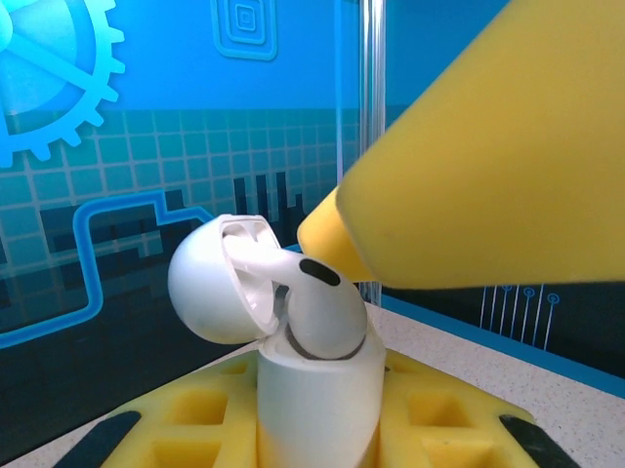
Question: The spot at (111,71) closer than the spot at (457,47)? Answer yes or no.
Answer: yes

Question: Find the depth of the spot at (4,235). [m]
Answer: 0.417

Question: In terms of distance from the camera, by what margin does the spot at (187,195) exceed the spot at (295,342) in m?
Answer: 0.497

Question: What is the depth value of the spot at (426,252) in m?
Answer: 0.044

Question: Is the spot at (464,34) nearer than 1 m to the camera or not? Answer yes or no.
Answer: yes

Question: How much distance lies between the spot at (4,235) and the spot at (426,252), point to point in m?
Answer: 0.515

